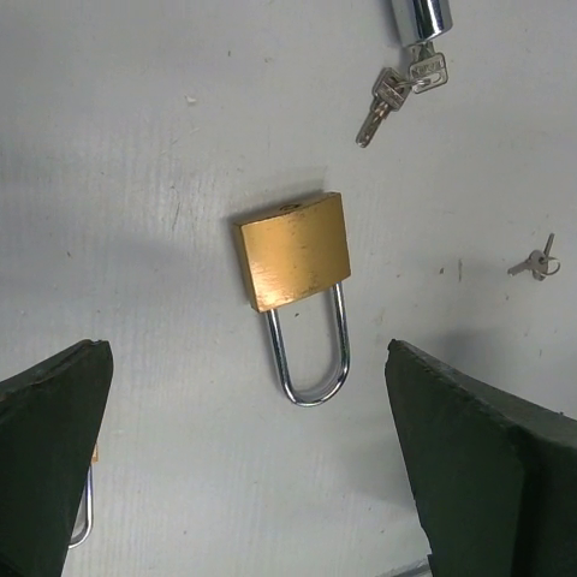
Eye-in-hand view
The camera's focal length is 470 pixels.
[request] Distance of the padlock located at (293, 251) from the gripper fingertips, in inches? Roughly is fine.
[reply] About 3 inches
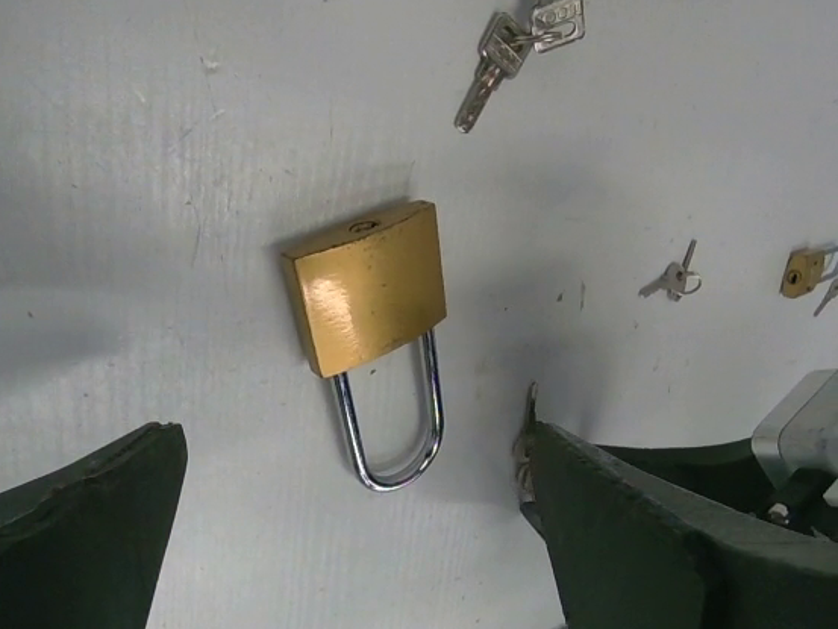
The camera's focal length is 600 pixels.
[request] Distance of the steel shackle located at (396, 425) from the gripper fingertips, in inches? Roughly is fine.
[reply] About 4 inches
